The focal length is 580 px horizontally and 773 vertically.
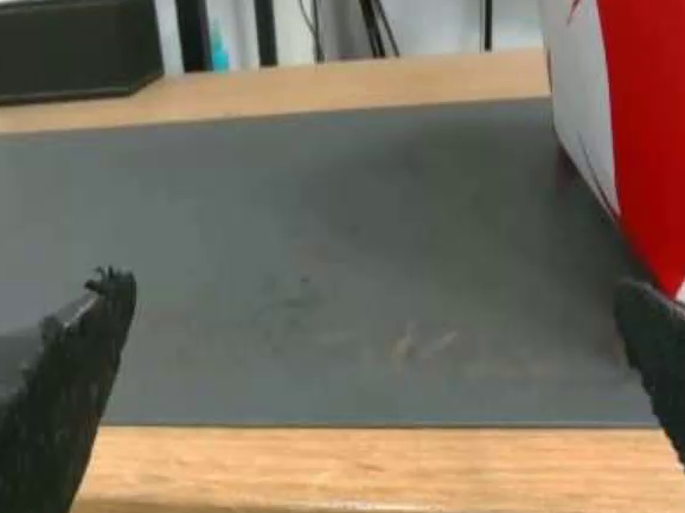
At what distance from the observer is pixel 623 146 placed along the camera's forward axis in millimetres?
241

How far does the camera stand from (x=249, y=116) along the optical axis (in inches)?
23.86

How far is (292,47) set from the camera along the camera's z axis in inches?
74.61

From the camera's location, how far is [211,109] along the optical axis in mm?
642

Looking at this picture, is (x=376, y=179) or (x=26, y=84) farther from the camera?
(x=26, y=84)

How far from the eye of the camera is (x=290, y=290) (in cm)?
30.7

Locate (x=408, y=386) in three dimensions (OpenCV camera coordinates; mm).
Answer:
(28, 41, 240)

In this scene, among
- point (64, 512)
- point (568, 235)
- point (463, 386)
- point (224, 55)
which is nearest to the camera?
point (64, 512)

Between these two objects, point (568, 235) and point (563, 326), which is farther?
point (568, 235)

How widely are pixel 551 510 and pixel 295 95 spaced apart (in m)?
0.522

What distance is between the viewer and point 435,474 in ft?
0.678

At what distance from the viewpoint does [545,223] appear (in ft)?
1.138

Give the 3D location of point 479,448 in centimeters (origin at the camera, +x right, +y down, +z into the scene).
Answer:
(5.1, 5.3, 21.3)

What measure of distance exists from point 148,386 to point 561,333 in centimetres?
18.5

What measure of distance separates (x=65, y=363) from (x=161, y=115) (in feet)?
1.906

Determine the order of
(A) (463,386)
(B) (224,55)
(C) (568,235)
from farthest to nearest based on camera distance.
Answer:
(B) (224,55) → (C) (568,235) → (A) (463,386)

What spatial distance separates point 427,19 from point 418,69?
2.394 metres

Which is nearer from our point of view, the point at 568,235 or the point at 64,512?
the point at 64,512

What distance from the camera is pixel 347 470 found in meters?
0.210

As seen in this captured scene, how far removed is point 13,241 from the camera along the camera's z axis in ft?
1.272

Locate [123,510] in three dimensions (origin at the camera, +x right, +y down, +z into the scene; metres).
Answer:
(-0.081, 0.071, 0.211)

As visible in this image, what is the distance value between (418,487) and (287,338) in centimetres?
9.3

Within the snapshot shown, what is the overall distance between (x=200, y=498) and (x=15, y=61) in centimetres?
70.2
